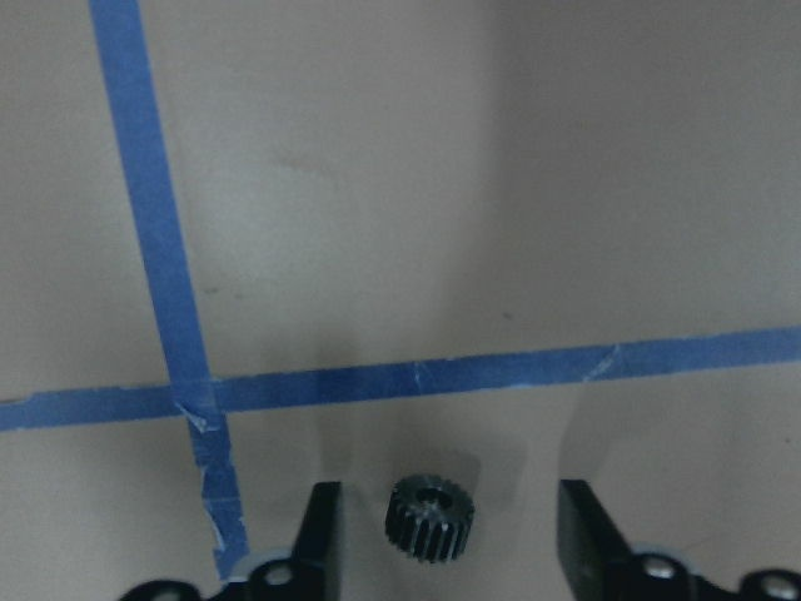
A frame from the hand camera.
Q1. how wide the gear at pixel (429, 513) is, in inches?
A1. 0.8 in

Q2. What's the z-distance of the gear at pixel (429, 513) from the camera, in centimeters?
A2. 14.7 cm

